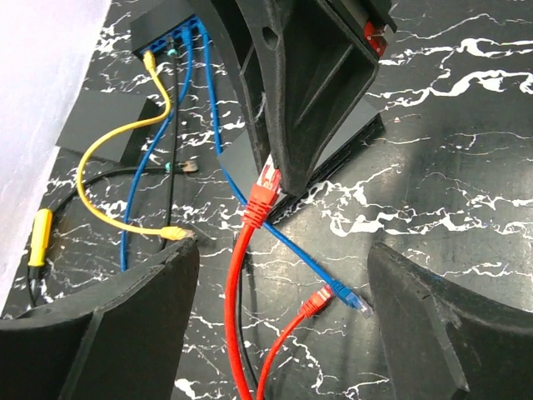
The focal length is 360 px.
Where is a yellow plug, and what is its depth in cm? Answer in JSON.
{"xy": [42, 218], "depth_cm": 52.4}
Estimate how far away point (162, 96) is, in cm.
52.3
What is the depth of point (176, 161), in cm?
45.9
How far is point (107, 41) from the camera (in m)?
0.624
